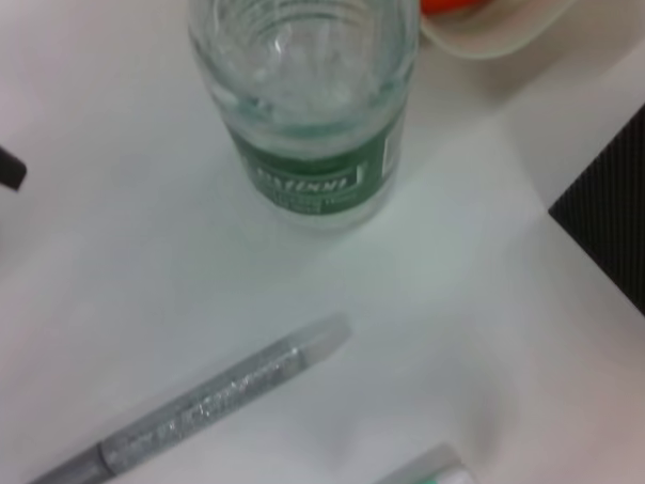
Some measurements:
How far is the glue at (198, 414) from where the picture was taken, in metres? The glue at (198, 414) lies at roughly 0.233 m from the camera.
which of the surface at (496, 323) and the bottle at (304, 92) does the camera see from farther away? Comparing the bottle at (304, 92) and the surface at (496, 323), the more distant object is the surface at (496, 323).
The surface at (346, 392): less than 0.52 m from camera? yes
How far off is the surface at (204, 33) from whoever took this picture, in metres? The surface at (204, 33) appears at a camera distance of 0.153 m.
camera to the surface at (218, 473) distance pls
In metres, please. The depth of the surface at (218, 473) is 0.237 m.
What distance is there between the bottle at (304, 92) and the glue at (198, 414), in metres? The vector from the bottle at (304, 92) to the glue at (198, 414) has a length of 0.130 m.
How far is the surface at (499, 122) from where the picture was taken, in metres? From the look of it, the surface at (499, 122) is 0.268 m from the camera.
